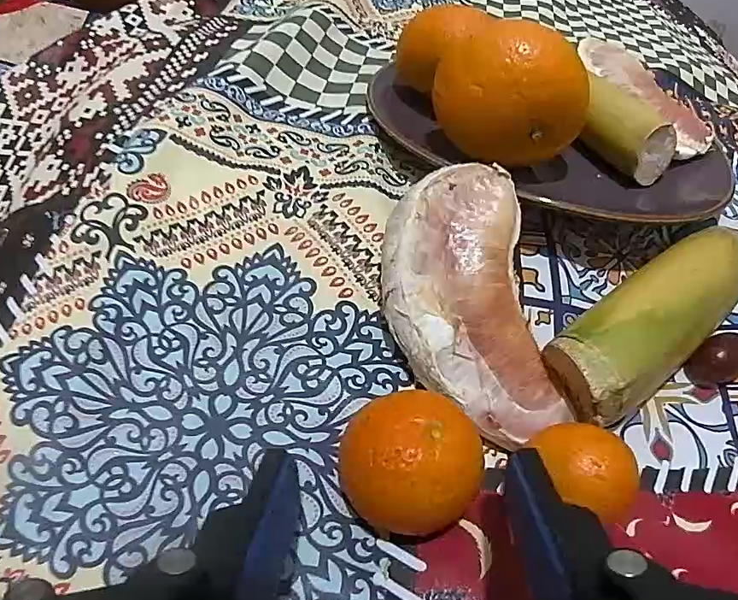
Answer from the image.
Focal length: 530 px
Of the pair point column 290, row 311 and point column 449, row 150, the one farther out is point column 449, row 150.
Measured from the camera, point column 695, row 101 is 0.31 m away.
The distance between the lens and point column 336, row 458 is 0.14 m.
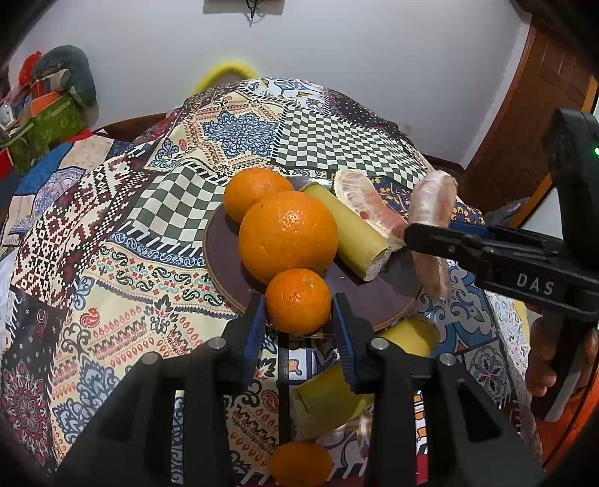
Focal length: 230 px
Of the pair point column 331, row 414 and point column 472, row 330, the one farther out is point column 472, row 330.
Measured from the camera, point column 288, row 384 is 0.13 m away.
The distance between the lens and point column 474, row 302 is 0.18 m.
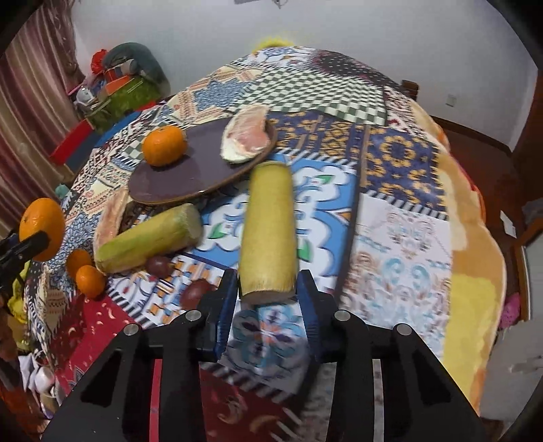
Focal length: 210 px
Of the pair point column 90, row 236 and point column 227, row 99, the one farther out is point column 227, row 99.
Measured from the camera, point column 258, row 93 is 0.35 m away.
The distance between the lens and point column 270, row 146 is 0.20 m.
